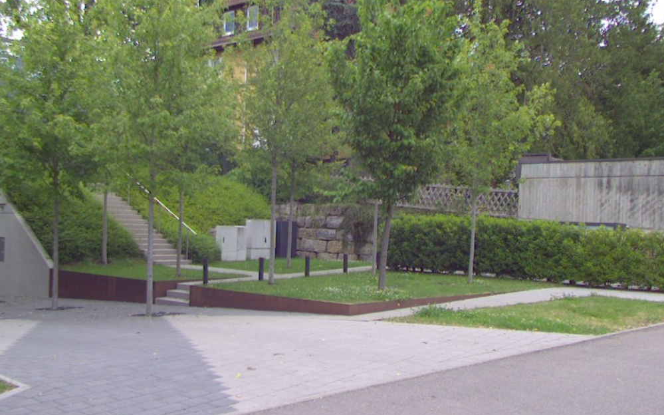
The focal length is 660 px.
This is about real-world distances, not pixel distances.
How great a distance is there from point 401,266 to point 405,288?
7.00 meters

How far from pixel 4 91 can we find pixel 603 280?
14.9m

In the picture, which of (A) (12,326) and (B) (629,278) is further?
(B) (629,278)

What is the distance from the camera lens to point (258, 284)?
46.4 feet

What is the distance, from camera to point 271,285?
45.4ft

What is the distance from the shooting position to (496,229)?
19.0 metres

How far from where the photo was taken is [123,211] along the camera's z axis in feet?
70.7

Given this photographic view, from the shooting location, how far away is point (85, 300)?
49.0 feet

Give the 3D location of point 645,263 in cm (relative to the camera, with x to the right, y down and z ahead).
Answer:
(757, 133, 1710)

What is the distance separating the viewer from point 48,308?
12950 mm

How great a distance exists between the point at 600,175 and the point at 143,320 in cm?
1604

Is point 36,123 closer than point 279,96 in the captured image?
Yes

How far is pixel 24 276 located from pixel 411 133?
11.8 metres

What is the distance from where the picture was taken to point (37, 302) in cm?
1472

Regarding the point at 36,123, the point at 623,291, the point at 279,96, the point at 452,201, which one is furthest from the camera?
the point at 452,201

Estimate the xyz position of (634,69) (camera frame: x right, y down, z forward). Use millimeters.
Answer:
(17606, -7754, 41417)

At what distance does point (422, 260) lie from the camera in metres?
20.1

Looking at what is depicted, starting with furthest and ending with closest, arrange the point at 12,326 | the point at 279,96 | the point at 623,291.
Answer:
the point at 623,291 → the point at 279,96 → the point at 12,326

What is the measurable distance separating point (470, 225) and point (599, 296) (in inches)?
214

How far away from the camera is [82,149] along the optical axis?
38.7 feet

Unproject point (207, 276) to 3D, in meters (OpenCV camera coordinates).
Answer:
(-3.09, 1.65, 15.93)

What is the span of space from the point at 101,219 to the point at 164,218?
2798 millimetres

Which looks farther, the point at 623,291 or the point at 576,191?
the point at 576,191
